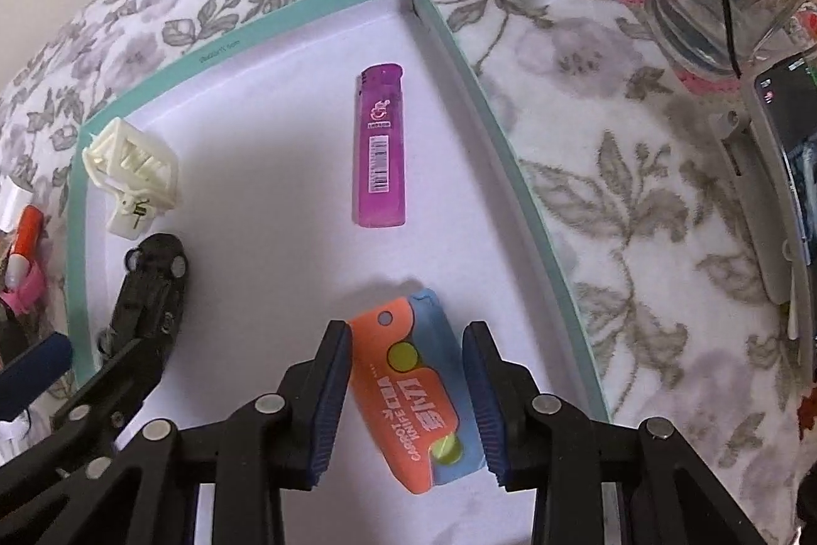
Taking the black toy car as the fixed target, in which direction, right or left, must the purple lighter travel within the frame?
left
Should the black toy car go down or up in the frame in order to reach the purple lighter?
up
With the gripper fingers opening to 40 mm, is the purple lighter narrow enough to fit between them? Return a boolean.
true
